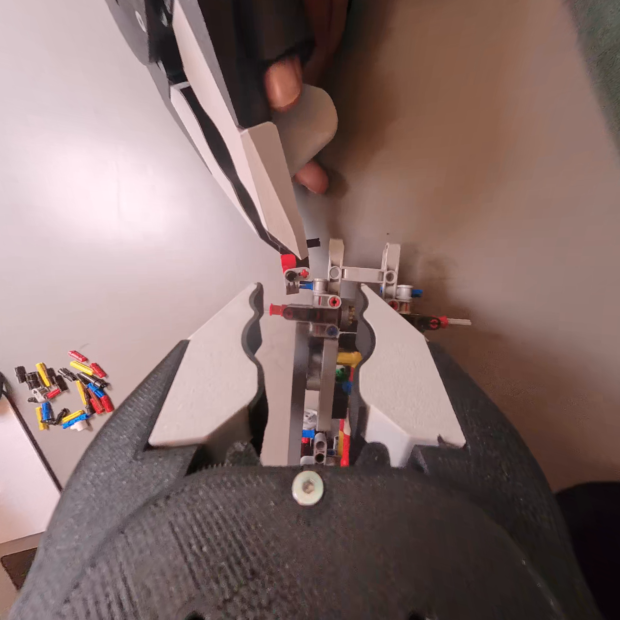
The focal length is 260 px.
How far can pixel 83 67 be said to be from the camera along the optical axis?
19.1 cm

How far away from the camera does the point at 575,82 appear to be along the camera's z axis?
14.4 centimetres

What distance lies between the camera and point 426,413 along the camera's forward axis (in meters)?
0.068

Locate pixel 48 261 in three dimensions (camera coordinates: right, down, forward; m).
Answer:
(-0.225, -0.042, 0.225)

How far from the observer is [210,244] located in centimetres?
19.7

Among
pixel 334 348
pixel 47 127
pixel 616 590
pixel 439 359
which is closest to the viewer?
pixel 439 359

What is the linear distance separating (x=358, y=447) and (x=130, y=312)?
20.7 centimetres

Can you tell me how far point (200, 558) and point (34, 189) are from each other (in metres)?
0.307

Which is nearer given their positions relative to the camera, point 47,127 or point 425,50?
point 425,50

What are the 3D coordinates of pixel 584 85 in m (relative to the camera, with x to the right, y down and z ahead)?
(0.152, -0.124, 0.144)

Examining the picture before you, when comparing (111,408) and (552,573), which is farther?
(111,408)

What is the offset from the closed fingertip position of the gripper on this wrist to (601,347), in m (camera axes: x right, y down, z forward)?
(0.183, 0.038, 0.010)

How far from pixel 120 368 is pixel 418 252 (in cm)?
26.3

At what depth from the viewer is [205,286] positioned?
20.4 centimetres

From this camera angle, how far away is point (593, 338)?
163 mm

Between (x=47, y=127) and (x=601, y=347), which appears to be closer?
(x=601, y=347)

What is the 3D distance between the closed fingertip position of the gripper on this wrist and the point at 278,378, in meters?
0.090

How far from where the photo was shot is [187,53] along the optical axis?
9.8 cm

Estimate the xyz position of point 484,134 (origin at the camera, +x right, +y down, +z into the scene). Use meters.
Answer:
(0.105, -0.105, 0.156)

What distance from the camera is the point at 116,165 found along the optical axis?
200 mm

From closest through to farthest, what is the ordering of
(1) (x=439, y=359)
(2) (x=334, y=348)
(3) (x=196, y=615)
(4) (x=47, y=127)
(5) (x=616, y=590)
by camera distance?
1. (3) (x=196, y=615)
2. (1) (x=439, y=359)
3. (2) (x=334, y=348)
4. (5) (x=616, y=590)
5. (4) (x=47, y=127)

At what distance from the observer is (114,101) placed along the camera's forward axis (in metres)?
0.192

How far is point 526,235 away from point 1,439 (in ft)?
1.620

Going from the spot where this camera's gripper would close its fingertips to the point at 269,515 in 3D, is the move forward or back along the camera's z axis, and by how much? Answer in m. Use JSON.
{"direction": "back", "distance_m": 0.106}

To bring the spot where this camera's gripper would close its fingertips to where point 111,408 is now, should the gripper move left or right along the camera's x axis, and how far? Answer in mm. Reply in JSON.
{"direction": "left", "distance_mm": 181}

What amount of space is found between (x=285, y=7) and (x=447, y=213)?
0.425 feet

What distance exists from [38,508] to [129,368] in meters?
0.206
